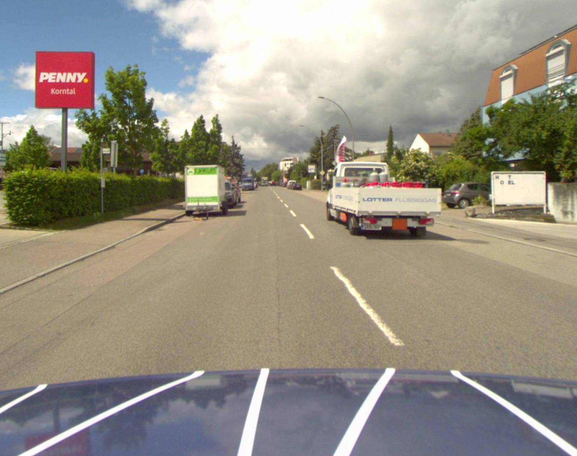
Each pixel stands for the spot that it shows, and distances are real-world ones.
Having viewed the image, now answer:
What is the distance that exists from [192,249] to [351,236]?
4.80 m

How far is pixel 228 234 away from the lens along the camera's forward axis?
11.8m

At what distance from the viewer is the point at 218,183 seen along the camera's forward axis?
53.5ft

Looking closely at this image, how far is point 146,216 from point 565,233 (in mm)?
16556

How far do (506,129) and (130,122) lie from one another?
68.4 feet

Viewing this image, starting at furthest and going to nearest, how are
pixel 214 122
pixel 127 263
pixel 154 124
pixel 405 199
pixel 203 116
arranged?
pixel 214 122 > pixel 203 116 > pixel 154 124 > pixel 405 199 > pixel 127 263

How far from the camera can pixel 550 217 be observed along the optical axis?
17007 millimetres

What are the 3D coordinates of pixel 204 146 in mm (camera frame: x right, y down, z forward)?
(-9772, -9272, 40729)

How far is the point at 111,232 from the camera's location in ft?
38.3

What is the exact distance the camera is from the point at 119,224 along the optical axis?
13.5 metres

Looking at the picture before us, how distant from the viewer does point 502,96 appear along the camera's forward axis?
97.2 feet

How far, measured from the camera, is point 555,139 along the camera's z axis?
18499 mm

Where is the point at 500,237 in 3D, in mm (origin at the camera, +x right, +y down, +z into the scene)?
(6497, 228, 12124)

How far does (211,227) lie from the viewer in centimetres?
1382

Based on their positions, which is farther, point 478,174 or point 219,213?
point 478,174

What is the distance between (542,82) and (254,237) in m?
25.0

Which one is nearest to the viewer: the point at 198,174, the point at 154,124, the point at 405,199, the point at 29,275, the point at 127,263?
the point at 29,275

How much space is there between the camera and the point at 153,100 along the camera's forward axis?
18511 mm

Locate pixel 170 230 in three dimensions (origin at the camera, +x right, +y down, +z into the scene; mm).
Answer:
(-4288, 71, 13097)

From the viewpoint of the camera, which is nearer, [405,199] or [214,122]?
[405,199]

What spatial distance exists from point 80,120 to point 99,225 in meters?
8.10

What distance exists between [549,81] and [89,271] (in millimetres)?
29273
